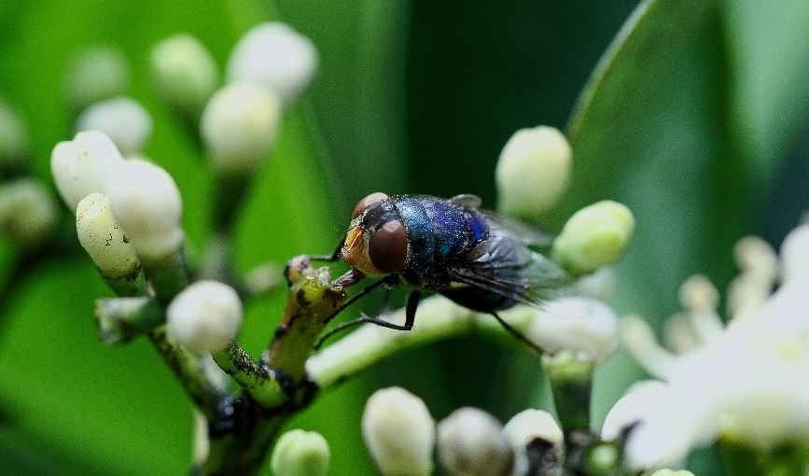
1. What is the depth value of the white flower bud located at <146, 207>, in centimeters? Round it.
Its depth is about 6 centimeters.
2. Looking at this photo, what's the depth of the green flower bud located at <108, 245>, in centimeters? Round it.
Roughly 6 centimeters.
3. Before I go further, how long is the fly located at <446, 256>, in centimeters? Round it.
It comes to about 1 centimeter.
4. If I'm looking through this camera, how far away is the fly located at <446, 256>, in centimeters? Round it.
Estimated at 7 centimeters.
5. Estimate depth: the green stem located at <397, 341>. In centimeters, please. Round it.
7 centimeters.
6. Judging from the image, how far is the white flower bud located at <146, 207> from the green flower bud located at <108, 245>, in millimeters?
Best guess: 2 millimeters.
